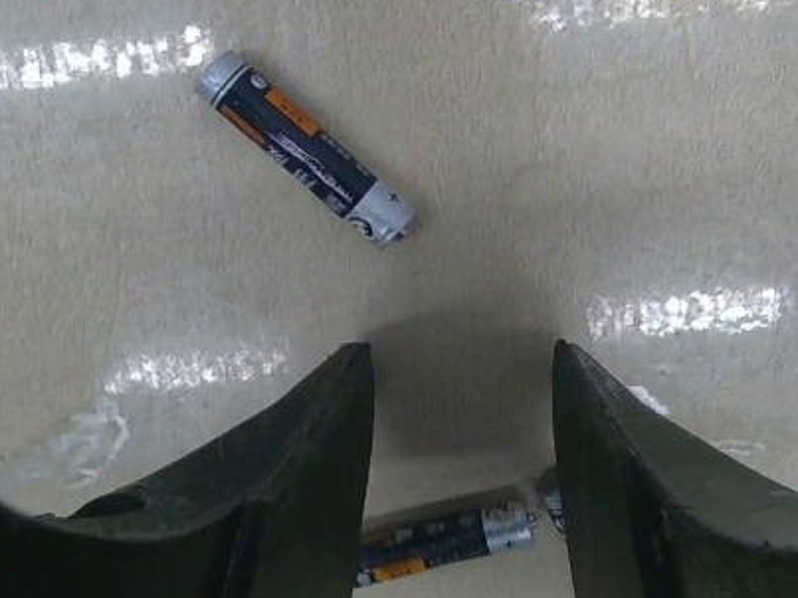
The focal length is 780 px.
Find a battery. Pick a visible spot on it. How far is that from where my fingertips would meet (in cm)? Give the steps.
Where the fingertips would meet: at (459, 361), depth ≈ 14.9 cm
Battery: at (234, 88), depth ≈ 12.9 cm
Ahead = object depth − fingertip depth = 12.9 − 14.9 = -2.0 cm
Right of the fingertips ≈ -3.7 cm
Down from the fingertips ≈ -4.8 cm
Distance = √(ahead² + right² + down²) = √((-2.0)² + (-3.7)² + (-4.8)²) = 6.4 cm
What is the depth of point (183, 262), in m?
0.145
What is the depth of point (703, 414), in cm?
15.8
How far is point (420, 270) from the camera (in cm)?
14.8
